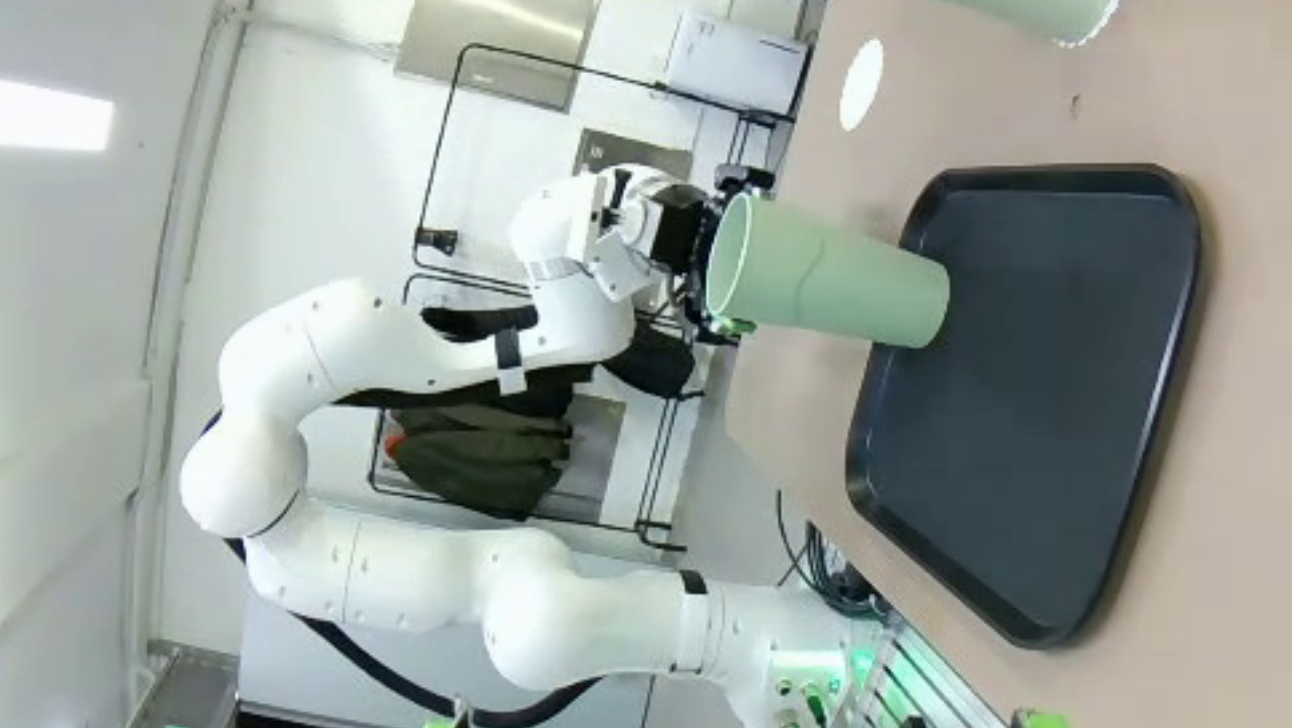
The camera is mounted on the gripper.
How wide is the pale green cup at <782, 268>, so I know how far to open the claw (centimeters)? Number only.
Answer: 7.1
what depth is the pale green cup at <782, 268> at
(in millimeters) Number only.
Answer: 622
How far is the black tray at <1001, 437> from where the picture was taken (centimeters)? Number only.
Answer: 57.7
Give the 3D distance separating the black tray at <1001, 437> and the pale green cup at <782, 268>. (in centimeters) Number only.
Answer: 17.8
